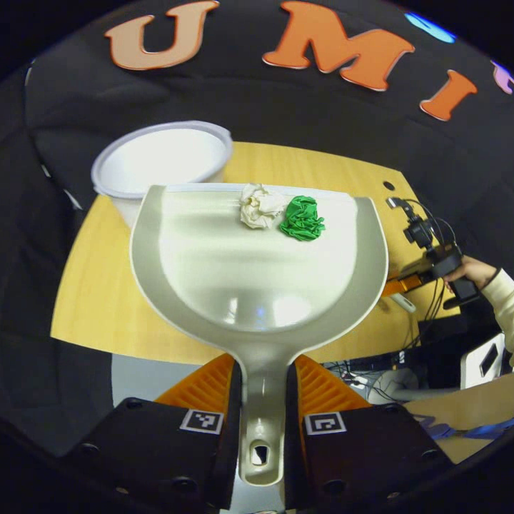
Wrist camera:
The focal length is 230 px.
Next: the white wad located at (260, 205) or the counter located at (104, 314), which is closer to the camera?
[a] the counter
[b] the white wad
b
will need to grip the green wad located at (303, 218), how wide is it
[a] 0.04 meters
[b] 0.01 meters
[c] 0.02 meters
a
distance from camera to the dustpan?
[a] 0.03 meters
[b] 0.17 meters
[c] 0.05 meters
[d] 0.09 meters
b
